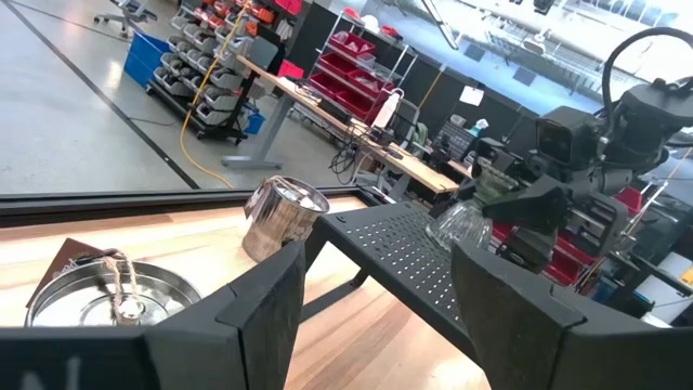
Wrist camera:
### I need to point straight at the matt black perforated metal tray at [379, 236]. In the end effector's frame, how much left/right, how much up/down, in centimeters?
1.4 centimetres right, then 7.1 centimetres down

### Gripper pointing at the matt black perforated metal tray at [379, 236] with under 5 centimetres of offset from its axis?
no

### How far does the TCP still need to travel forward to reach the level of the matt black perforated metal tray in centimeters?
16.2 centimetres

